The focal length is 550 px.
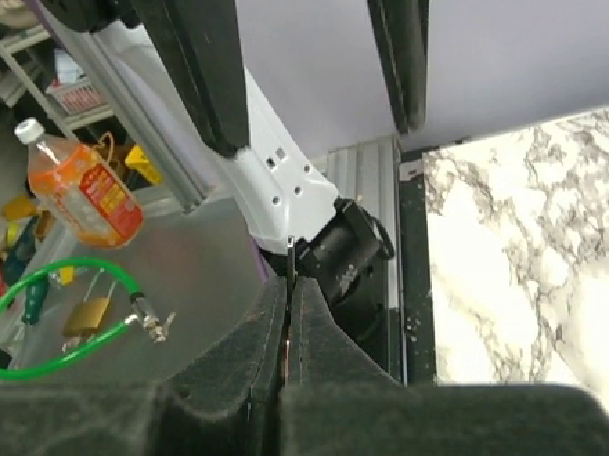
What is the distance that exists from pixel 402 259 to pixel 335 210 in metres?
0.173

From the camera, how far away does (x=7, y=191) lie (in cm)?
255.6

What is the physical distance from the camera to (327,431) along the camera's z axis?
0.032 meters

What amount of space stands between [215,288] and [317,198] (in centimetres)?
27.5

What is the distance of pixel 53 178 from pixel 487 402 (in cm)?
73.8

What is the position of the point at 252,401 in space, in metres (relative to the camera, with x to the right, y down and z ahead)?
(-0.006, 0.021, 0.067)

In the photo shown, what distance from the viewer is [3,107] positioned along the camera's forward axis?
7.459 feet

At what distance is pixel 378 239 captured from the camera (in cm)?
45.1

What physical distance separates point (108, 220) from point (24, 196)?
212.2 centimetres

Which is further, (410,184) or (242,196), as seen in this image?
(410,184)

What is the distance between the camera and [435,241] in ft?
1.832

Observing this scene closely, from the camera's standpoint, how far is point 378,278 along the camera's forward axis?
509mm

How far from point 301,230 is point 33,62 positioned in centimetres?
228.3

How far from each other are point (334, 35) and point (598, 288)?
390mm

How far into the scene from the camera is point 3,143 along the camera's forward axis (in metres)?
2.577

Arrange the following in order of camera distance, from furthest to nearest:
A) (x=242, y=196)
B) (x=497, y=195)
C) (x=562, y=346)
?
(x=497, y=195) > (x=562, y=346) > (x=242, y=196)

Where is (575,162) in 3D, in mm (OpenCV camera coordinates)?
(282, -68, 556)

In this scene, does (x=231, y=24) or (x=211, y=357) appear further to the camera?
(x=231, y=24)

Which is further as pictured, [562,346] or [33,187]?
[33,187]

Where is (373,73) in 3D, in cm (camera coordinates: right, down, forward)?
(8.4, -18.8, 65.9)

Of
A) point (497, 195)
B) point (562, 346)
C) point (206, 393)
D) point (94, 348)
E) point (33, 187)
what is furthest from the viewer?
point (33, 187)

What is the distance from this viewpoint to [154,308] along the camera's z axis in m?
0.655

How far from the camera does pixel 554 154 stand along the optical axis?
577 mm
